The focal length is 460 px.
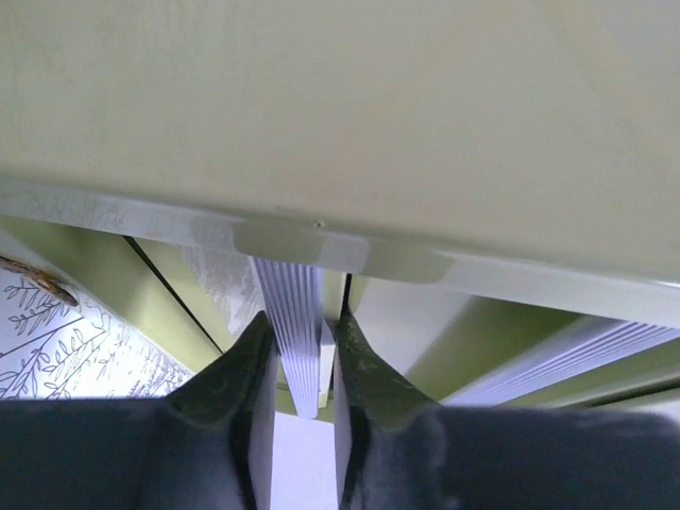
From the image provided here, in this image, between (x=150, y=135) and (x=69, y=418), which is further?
(x=150, y=135)

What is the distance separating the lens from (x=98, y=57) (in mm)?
63

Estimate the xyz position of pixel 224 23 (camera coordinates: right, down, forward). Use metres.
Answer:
(-0.017, -0.034, 0.066)

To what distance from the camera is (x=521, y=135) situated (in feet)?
0.209

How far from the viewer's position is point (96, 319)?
145 millimetres

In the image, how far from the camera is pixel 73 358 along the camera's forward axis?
0.138 metres

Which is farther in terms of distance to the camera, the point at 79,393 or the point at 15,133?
the point at 79,393

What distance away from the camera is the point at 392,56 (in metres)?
0.066

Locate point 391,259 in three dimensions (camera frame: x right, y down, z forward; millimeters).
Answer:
(6, 1, 58)

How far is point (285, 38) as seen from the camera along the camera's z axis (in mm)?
66

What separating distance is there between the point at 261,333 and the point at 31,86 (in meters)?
0.071

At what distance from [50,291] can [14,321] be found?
0.040 ft

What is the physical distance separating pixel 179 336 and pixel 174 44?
0.142 m

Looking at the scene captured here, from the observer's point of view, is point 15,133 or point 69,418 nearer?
point 69,418

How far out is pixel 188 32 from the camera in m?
0.065

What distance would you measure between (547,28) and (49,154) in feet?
0.244

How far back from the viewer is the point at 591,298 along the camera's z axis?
60mm

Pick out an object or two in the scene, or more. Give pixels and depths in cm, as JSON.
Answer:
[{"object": "drawer handle", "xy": [290, 308], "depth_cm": 9.5}, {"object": "olive-green drawer box", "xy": [335, 106], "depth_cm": 6.3}]
